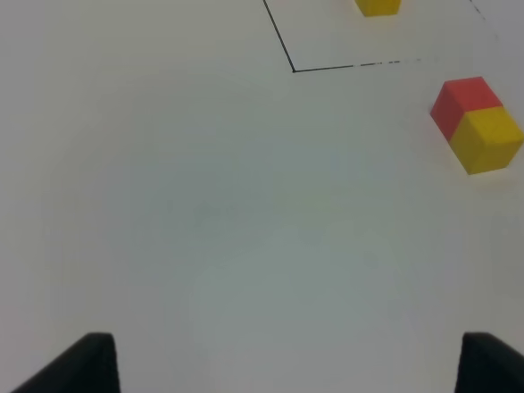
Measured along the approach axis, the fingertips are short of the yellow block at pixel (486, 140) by 32.2 centimeters.
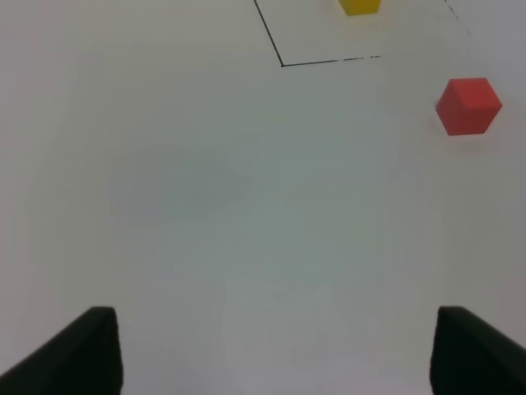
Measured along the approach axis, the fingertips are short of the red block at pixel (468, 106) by 34.4 centimeters.
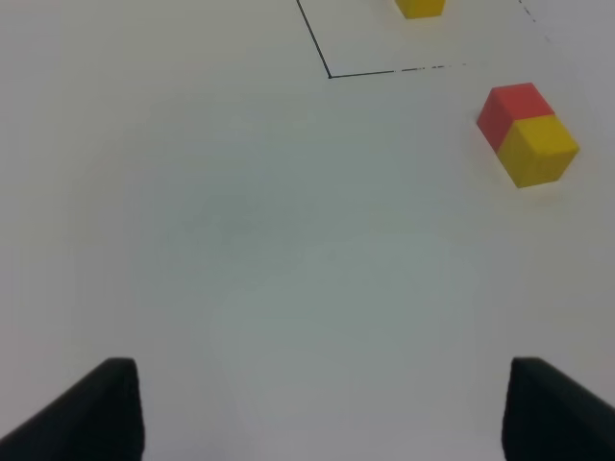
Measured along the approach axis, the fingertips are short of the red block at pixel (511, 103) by 36.4 centimeters.
